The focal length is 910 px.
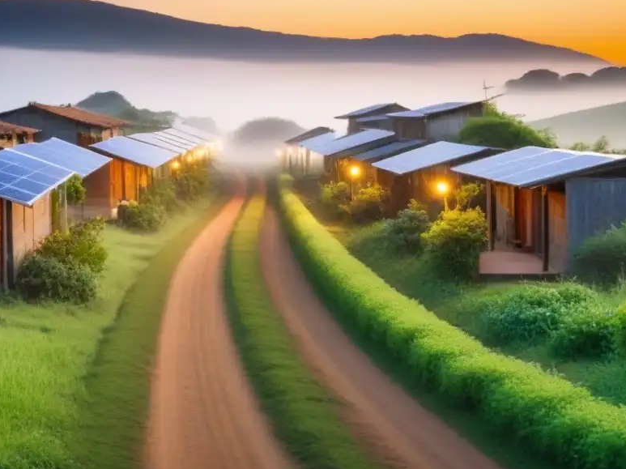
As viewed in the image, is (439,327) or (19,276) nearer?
(439,327)

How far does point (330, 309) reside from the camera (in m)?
22.7

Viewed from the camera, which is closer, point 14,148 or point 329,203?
point 14,148

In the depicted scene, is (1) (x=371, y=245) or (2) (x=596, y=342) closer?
(2) (x=596, y=342)

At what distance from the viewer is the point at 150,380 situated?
16.1 meters

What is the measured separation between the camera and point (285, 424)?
13.7 metres

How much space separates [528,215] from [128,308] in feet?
44.3

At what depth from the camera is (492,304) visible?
66.0 ft

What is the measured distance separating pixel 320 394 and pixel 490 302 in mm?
6528

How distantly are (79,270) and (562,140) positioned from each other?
3403 centimetres

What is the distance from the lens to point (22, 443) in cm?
1164

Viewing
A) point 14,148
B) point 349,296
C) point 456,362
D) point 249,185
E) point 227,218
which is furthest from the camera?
point 249,185

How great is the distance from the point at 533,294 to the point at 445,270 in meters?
4.85

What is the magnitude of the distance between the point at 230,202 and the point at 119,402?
41267mm

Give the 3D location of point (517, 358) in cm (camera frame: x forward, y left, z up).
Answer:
(1685, -374, -227)

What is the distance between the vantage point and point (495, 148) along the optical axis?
35643 millimetres

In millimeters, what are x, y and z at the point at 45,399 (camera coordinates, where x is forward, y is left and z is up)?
(13696, 4016, -2482)

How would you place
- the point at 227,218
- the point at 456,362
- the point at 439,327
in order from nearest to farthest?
the point at 456,362 < the point at 439,327 < the point at 227,218

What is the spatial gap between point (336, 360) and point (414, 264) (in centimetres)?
989

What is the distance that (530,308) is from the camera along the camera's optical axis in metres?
18.9

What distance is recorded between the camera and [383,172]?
42580 mm

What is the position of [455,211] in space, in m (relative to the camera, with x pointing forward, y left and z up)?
(25.56, -3.98, 0.64)

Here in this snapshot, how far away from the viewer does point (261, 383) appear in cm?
1591
